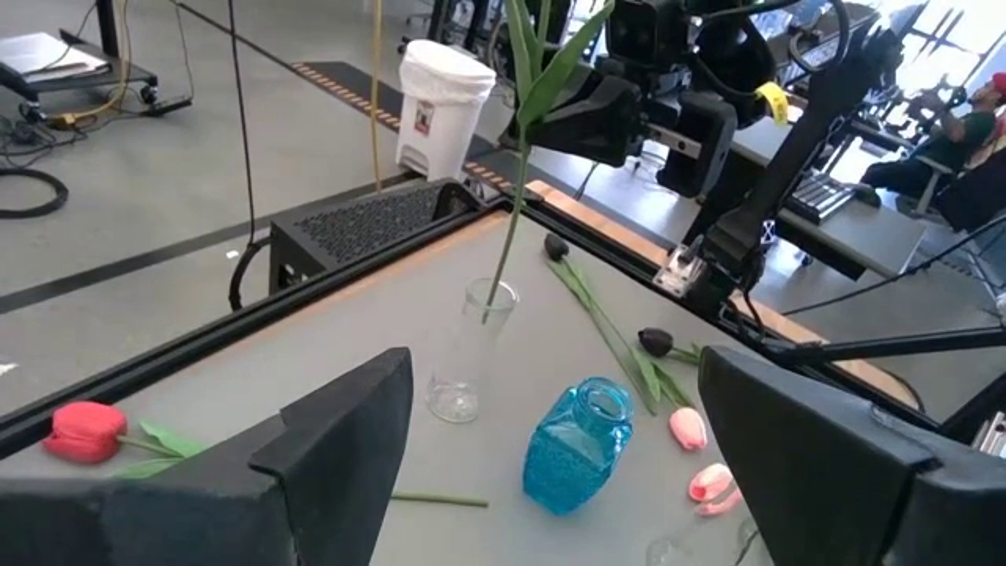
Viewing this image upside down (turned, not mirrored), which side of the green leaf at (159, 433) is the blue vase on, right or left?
left
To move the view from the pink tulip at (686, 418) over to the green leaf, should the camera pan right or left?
left
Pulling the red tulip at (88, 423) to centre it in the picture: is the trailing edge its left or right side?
left
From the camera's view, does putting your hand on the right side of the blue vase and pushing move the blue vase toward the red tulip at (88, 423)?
yes
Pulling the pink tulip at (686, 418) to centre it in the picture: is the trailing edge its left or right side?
right
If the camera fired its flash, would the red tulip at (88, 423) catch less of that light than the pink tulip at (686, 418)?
no
